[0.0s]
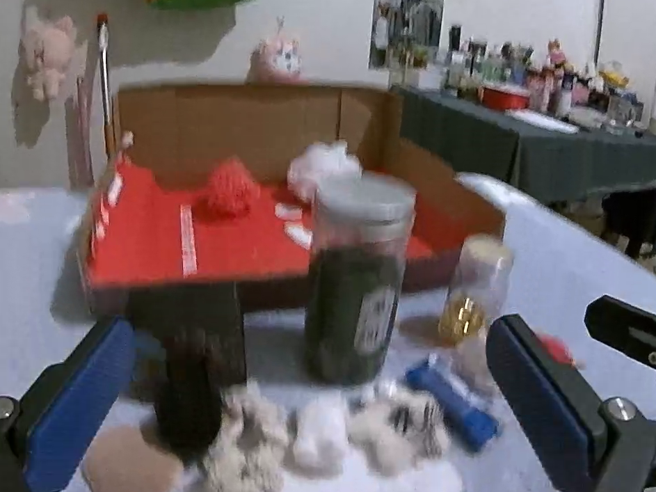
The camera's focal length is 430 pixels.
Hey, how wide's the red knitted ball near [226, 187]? Roughly 5.7 centimetres
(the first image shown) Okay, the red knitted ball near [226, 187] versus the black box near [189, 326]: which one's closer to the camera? The black box
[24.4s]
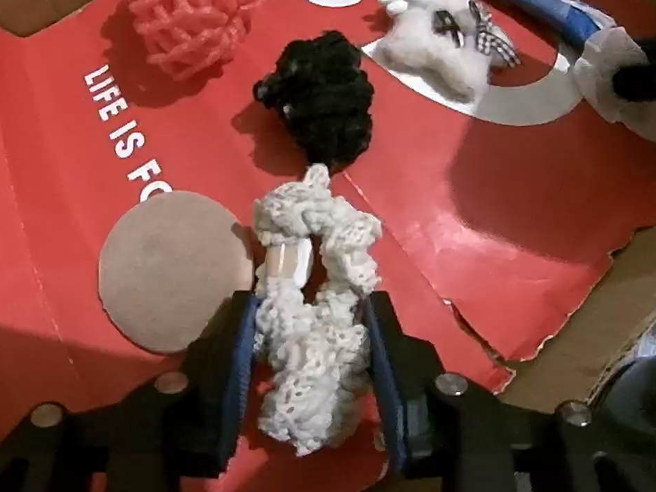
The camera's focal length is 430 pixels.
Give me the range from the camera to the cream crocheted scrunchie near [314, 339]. Roughly 9.5 centimetres
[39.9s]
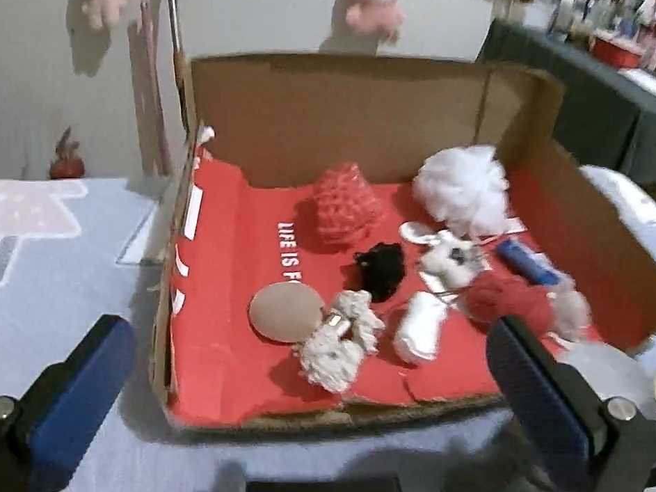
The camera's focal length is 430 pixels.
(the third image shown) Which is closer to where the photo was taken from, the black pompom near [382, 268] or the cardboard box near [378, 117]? The black pompom
